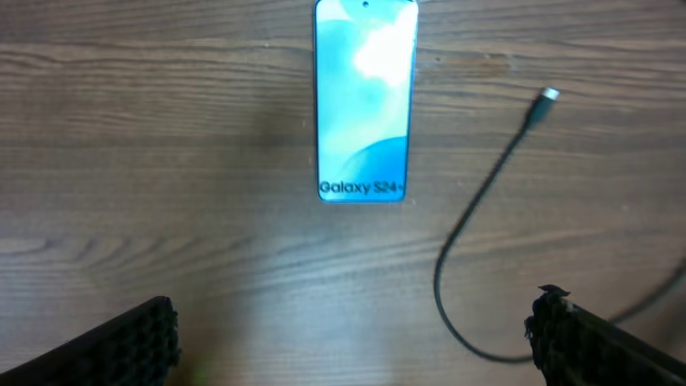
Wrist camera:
Q: What is the distance between the camera and the point at 312,292? Measure in cm. Number only.
A: 33.9
Q: Which lies at a shorter distance from the camera: the point at 420,349 or the point at 420,217?
A: point at 420,217
Q: Tell me the distance from the viewpoint to the point at 388,326. Measure in cm. Number only.
A: 35.4
